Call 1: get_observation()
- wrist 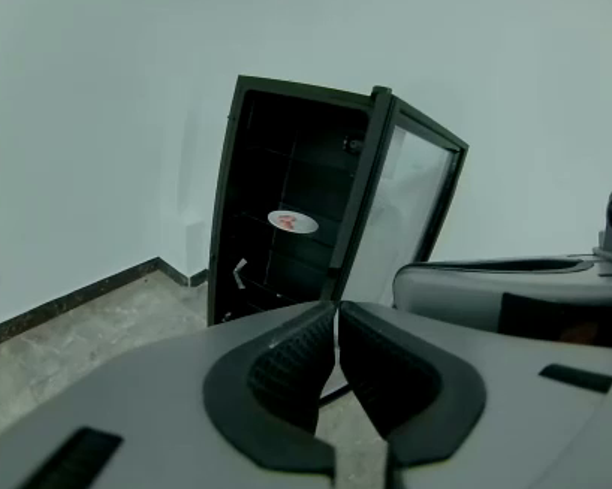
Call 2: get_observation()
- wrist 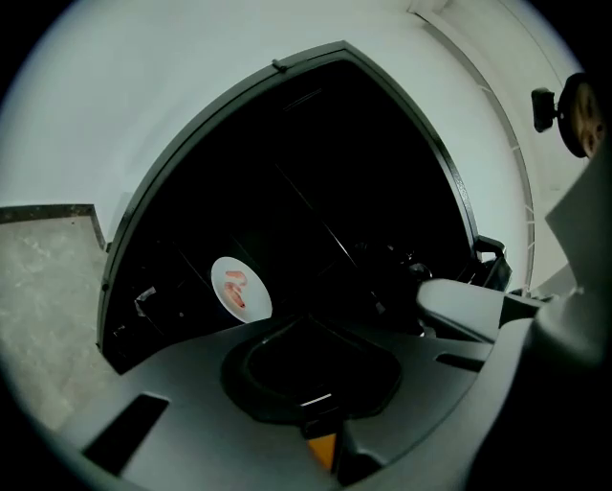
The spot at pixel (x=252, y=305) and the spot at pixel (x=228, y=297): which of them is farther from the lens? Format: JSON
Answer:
{"result": "spot at pixel (x=252, y=305)"}
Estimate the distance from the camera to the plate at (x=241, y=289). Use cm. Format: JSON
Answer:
{"result_cm": 26.0}
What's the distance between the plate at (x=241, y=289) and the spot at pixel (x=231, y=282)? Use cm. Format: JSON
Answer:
{"result_cm": 2.6}
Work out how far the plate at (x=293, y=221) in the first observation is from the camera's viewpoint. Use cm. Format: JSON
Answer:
{"result_cm": 69.2}
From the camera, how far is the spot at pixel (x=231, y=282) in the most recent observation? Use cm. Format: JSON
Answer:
{"result_cm": 24.6}
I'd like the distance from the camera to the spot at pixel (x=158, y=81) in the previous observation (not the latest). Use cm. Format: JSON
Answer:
{"result_cm": 77.1}
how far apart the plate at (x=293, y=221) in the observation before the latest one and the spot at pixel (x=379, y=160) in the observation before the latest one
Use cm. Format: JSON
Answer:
{"result_cm": 37.6}
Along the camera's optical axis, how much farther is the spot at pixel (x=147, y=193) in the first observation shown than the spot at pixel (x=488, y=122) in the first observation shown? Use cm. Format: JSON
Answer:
{"result_cm": 55.7}
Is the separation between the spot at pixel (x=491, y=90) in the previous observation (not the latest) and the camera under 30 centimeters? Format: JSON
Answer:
{"result": false}
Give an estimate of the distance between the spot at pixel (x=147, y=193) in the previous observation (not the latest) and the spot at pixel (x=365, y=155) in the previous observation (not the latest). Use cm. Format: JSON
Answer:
{"result_cm": 112.8}
